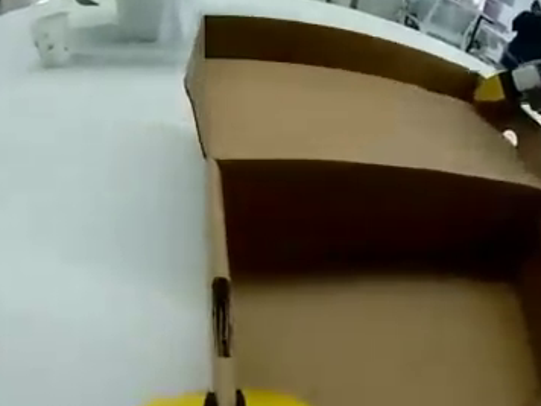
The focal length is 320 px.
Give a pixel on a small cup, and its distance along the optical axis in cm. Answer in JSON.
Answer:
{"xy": [52, 37], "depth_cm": 37.3}

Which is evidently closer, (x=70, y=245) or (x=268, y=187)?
(x=268, y=187)

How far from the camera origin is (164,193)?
246 millimetres

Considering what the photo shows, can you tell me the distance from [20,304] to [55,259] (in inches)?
1.70

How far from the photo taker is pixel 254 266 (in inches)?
8.21

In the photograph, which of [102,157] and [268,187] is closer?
[268,187]

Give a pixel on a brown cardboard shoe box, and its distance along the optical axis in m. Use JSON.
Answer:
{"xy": [400, 356], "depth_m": 0.183}

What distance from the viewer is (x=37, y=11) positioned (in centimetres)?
76.2

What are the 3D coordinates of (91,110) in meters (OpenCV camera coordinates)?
(-0.197, -0.114, 0.318)

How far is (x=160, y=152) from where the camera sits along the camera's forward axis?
27.8 centimetres

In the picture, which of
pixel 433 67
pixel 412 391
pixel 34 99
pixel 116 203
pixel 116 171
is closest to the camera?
pixel 412 391

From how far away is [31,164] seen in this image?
0.823ft

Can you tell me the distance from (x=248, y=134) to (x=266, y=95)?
2.01 inches

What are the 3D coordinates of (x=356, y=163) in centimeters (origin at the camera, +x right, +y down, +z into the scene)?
(4.5, -2.1, 16.4)

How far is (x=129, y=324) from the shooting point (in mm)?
172

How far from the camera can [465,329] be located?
8.00 inches

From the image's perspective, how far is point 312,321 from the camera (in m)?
0.19

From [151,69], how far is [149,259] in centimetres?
30.4
